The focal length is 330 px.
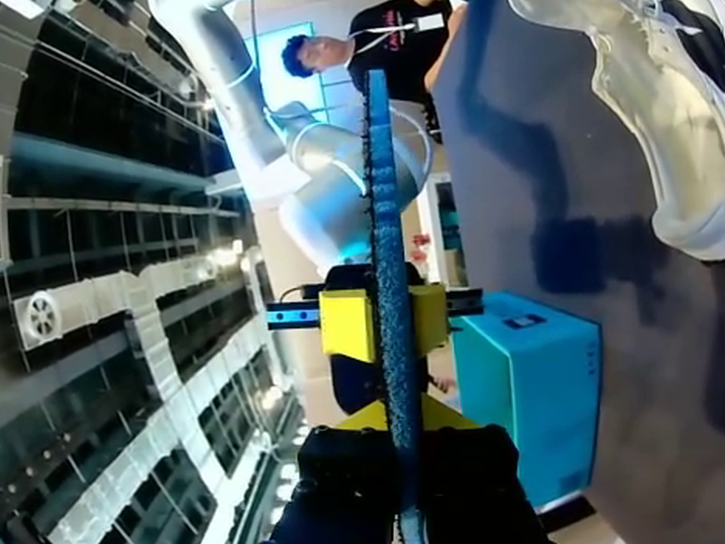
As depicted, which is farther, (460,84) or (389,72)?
(389,72)

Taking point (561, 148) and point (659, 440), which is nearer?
point (659, 440)

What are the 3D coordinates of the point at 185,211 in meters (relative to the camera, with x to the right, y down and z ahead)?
(-3.173, -1.037, 5.137)

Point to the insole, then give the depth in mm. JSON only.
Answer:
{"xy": [386, 231], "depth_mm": 79}

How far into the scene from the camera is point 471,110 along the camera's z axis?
26.32 inches

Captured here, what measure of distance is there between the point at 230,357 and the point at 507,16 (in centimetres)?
595.4

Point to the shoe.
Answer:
(668, 92)

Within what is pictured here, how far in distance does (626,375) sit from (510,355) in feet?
0.524

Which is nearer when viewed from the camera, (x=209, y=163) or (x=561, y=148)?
(x=561, y=148)

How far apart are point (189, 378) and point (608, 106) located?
17.552 feet

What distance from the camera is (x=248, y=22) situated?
1.958 m

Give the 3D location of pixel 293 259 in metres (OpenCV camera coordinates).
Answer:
(-0.533, -0.094, 2.493)

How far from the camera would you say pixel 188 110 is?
486.3 centimetres

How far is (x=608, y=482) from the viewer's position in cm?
31.0

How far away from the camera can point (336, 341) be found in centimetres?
12.0

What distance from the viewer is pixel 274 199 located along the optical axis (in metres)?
2.259

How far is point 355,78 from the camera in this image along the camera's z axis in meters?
1.257

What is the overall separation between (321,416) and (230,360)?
3.450 metres

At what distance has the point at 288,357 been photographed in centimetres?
625.0
